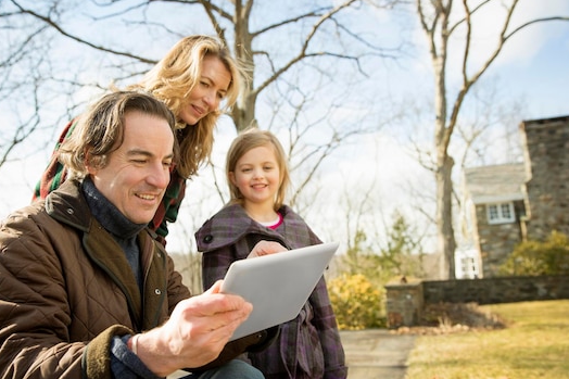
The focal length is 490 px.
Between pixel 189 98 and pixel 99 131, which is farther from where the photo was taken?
pixel 189 98

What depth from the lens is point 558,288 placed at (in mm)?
13097

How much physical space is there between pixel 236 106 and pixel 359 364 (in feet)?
11.9

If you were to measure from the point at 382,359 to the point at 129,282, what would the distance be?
485 centimetres

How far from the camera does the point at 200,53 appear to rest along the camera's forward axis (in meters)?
2.43

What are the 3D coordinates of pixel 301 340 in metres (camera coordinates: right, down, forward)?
(0.08, 0.70, 2.29)

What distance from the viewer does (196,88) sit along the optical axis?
2442 mm

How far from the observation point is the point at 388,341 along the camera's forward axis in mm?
7211

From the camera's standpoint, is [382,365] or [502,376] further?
[382,365]

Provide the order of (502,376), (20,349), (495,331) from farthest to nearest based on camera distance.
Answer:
1. (495,331)
2. (502,376)
3. (20,349)

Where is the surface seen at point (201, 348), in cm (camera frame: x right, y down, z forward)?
(-17, 32, 100)

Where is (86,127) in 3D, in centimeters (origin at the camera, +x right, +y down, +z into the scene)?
(-61, -19, 149)

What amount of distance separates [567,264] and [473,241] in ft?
23.2

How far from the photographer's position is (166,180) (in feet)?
5.02

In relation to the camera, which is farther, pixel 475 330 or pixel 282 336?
pixel 475 330

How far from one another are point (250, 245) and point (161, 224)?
1.48 ft

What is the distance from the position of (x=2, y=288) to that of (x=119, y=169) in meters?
0.49

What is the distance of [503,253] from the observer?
66.9ft

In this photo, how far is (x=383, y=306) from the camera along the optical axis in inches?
411

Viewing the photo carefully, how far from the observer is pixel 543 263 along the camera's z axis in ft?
51.2

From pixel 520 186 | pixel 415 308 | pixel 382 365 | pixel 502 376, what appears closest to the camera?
pixel 502 376

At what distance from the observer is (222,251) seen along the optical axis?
244 cm

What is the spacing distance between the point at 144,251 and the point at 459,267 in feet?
94.4
